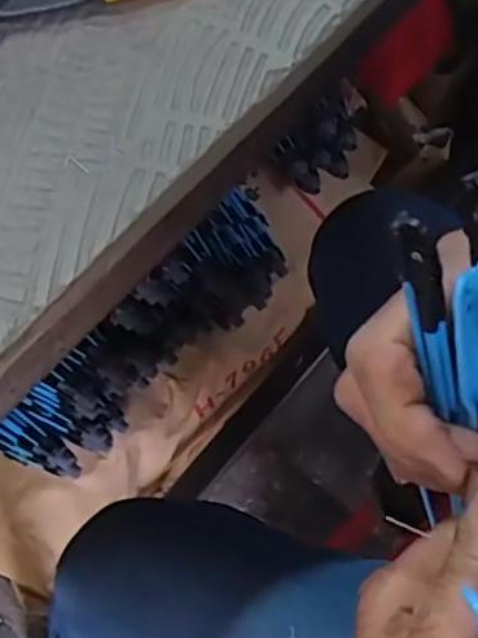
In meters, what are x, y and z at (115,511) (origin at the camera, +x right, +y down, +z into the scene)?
(-0.080, 0.127, 0.489)

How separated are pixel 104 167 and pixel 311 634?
272mm

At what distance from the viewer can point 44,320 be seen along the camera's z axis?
25.7 centimetres

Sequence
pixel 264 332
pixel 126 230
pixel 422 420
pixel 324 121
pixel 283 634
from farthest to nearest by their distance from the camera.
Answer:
1. pixel 264 332
2. pixel 324 121
3. pixel 283 634
4. pixel 126 230
5. pixel 422 420

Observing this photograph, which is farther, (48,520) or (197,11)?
(48,520)

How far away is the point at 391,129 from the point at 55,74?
2.507 feet

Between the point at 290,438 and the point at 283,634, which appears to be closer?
the point at 283,634

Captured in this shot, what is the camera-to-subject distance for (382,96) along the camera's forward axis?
89.4 cm

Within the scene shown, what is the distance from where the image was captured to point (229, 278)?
738 mm

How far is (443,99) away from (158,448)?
0.584 m

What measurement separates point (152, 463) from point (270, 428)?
176 mm

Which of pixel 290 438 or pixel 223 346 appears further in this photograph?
pixel 290 438

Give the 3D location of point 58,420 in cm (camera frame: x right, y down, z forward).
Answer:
(-17.4, 9.9, 72.4)

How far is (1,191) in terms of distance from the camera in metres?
0.271

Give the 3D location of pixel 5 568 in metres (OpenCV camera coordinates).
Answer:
(-0.246, 0.265, 0.801)

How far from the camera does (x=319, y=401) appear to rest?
37.28 inches

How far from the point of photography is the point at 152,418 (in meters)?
0.829

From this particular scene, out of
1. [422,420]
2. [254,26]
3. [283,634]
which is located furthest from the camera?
[283,634]

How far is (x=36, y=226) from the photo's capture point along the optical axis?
266 mm

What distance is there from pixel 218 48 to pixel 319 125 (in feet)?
1.705

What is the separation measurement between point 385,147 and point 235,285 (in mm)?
408

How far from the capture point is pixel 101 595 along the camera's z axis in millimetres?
437

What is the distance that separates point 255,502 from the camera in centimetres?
95.1
